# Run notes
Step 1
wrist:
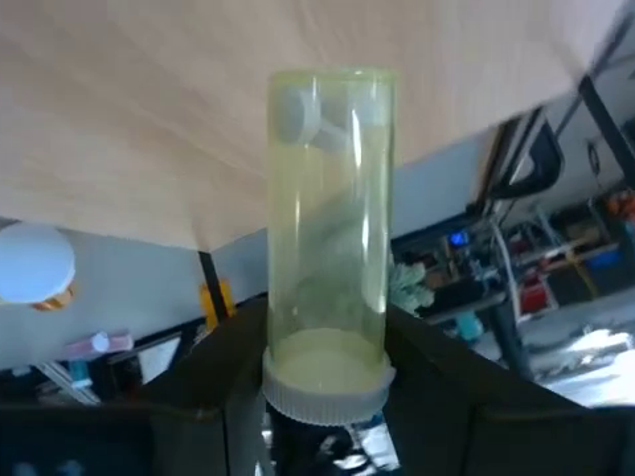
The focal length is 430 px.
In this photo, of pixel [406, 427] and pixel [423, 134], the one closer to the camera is pixel [406, 427].
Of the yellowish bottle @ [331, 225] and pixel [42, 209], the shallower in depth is the yellowish bottle @ [331, 225].
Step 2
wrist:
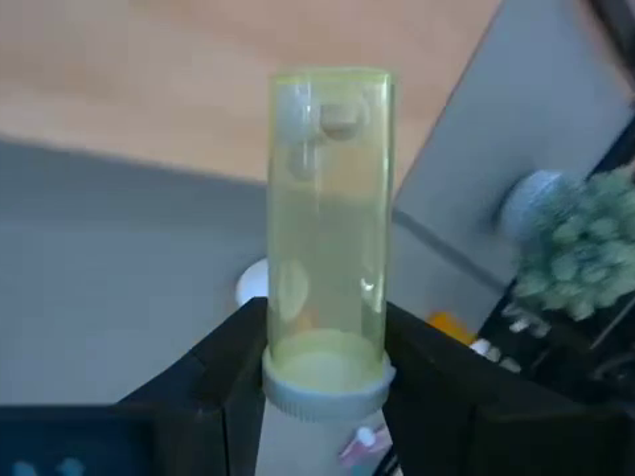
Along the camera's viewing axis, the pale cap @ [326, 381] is 0.078 metres out.
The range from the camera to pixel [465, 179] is 0.416 metres.
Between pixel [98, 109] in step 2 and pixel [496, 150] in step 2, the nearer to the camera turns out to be pixel [98, 109] in step 2.
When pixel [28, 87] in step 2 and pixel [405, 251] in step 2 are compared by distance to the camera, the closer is pixel [28, 87] in step 2.
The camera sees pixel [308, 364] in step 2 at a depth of 0.080 metres.
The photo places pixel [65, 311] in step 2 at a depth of 0.233 metres.
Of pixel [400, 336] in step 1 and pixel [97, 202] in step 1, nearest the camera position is pixel [400, 336] in step 1.
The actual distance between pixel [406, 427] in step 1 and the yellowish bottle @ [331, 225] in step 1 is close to 0.042 metres.
